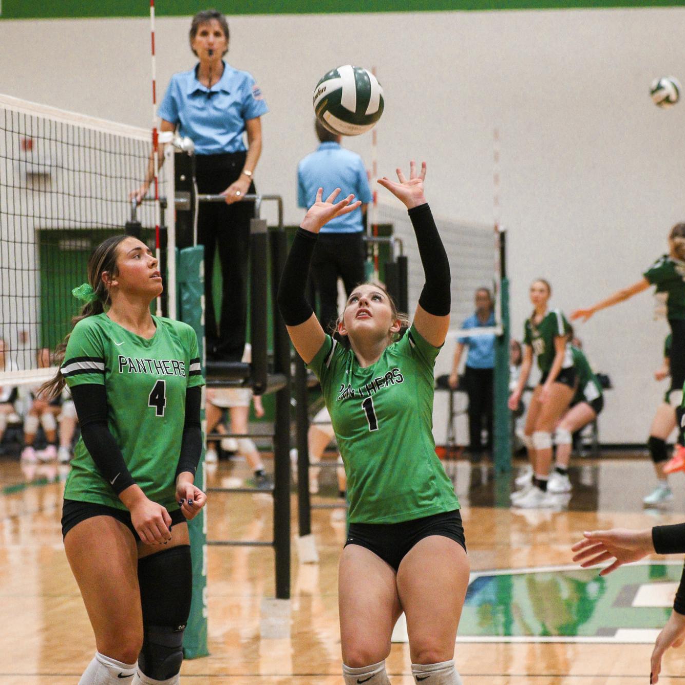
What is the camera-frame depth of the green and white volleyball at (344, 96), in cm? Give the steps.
Opposite edges: (313, 101), (384, 101)
Physical span across the view ≈ 27.2 cm
Span in pixels = 384 - 313 = 71 px
Focal length ≈ 2050 px
Distance = focal length · physical span / span in pixels = 2050 · 27.2 / 71 = 785.4 cm
